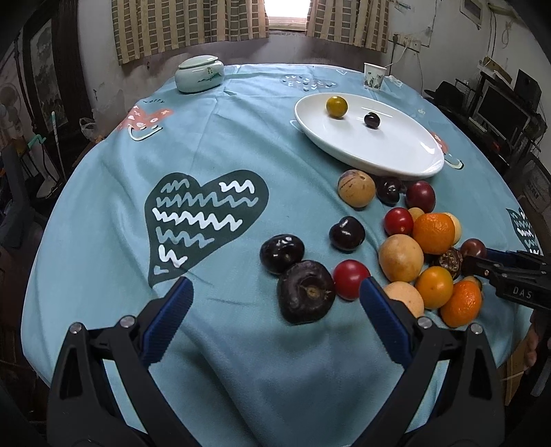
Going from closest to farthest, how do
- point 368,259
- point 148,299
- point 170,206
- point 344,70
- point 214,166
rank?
point 148,299 → point 368,259 → point 170,206 → point 214,166 → point 344,70

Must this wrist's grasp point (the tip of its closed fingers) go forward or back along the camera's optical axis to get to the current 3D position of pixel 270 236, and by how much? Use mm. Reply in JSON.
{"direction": "forward", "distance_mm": 63}

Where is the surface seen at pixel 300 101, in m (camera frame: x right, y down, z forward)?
(0.042, -0.194, 0.313)

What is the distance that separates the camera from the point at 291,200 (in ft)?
0.730

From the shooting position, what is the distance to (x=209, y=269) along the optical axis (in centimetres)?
17.3

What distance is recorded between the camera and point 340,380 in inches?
4.49

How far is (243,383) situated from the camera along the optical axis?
0.113 meters

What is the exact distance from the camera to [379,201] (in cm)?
22.7

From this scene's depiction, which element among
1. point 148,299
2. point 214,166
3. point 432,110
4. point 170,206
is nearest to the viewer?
point 148,299

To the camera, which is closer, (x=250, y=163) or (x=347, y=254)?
(x=347, y=254)

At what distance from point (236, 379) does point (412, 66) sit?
162.9 cm

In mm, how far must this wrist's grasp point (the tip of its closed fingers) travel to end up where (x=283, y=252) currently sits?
32

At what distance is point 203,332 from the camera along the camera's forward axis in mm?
137

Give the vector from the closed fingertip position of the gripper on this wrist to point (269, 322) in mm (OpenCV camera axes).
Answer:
(-4, 44, 16)

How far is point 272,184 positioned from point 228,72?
0.554 meters

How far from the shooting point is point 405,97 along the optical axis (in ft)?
1.639

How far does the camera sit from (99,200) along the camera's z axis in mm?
212

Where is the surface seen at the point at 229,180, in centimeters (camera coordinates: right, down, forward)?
(-5.3, -4.5, 24.0)

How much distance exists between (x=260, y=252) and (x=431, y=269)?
152 millimetres

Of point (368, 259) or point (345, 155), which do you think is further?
point (345, 155)

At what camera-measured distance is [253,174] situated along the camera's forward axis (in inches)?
9.71

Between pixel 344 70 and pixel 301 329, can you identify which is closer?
pixel 301 329

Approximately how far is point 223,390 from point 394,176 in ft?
0.887

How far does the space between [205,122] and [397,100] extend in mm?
530

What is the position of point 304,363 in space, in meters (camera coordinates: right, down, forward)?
(0.021, 0.104, 0.125)

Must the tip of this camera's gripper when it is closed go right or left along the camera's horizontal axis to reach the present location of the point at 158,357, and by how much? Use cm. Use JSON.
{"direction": "left", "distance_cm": 4.7}

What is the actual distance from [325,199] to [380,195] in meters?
0.067
